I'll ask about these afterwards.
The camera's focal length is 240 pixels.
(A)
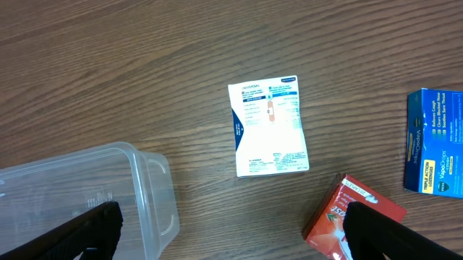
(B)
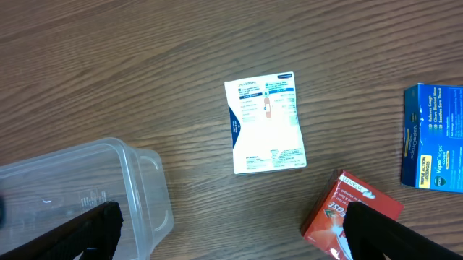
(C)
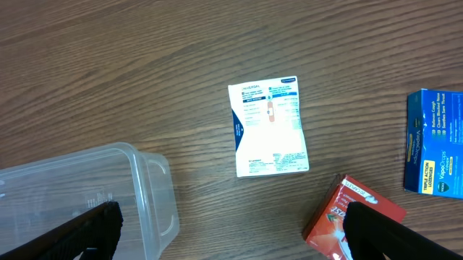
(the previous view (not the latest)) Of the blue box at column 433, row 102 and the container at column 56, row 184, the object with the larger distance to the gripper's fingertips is the container.
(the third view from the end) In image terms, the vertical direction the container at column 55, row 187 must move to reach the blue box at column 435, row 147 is up.
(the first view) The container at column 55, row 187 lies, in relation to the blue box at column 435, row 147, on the left side of it in the image.
